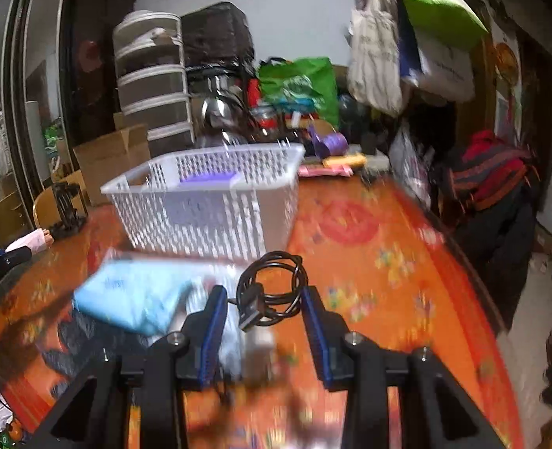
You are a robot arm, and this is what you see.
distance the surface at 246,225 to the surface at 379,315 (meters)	0.186
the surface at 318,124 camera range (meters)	1.032
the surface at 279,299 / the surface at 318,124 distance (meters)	1.051
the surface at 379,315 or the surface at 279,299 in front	surface at 279,299
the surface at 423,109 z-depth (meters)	0.739
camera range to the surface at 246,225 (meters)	0.283
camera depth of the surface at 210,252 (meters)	0.323
